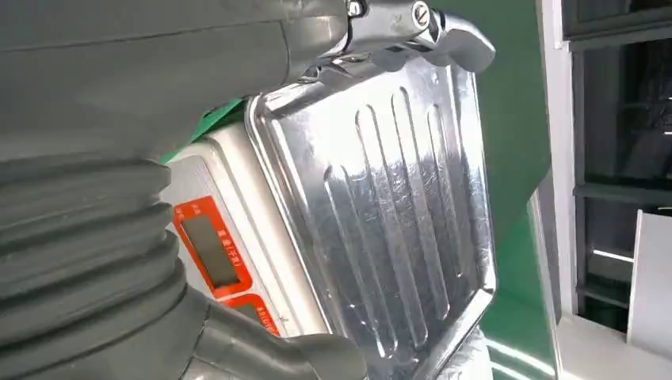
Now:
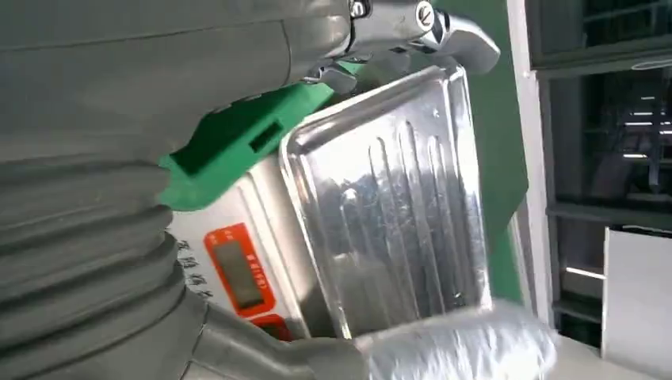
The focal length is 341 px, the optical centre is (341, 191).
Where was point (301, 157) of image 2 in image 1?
[273, 123]
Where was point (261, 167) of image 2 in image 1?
[226, 134]
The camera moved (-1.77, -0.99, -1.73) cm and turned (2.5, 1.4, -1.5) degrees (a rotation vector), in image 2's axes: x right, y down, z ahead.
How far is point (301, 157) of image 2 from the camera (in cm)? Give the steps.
In image 1: (273, 123)
Lens distortion: small
Without the rotation = (273, 123) rotated by (-2.5, -1.4, 1.5) degrees = (266, 136)
Disparity in x = 266 - 301 = -35 px
Pixels from centre = 266 - 341 = -75 px
Depth = (focal length * move right - pixels from centre * move ahead) / disparity = (341 * (-1.77) - (-75) * (-1.73)) / (-35) = (-603.57 - 129.75) / (-35) = -733.32 / (-35) = 21.0 cm
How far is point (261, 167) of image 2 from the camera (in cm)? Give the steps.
In image 1: (226, 134)
Lens distortion: small
Without the rotation = (226, 134) rotated by (-2.5, -1.4, 1.5) degrees = (219, 146)
Disparity in x = 219 - 261 = -42 px
Pixels from centre = 219 - 341 = -122 px
Depth = (focal length * move right - pixels from centre * move ahead) / disparity = (341 * (-1.77) - (-122) * (-1.73)) / (-42) = (-603.57 - 211.06) / (-42) = -814.63 / (-42) = 19.4 cm
